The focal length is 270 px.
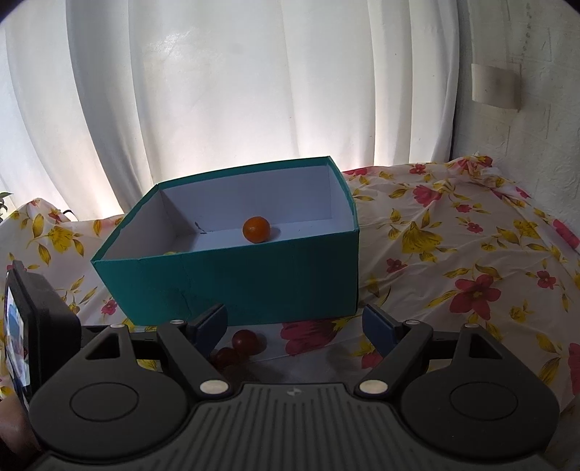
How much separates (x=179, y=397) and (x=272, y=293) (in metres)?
0.209

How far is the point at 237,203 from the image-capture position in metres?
0.430

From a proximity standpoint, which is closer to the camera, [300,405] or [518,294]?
[300,405]

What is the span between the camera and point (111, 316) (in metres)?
0.316

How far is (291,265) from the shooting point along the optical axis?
9.37 inches

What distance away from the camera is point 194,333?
9.4 cm

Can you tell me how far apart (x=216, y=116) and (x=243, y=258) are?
370 mm

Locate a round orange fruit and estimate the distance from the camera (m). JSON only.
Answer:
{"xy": [256, 229], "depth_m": 0.399}

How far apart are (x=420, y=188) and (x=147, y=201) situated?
1.649ft

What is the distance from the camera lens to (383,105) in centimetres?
50.0

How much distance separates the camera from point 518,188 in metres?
0.405

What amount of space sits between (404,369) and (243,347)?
218 millimetres

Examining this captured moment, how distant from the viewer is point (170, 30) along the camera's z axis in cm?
33.5

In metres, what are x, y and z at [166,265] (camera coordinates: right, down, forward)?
(-0.120, 0.020, 0.235)

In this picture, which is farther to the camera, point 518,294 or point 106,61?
point 106,61

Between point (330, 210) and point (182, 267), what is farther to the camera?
point (330, 210)

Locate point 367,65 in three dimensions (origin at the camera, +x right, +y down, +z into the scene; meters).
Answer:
(0.146, -0.357, 0.442)

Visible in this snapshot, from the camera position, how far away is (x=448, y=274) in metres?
0.308
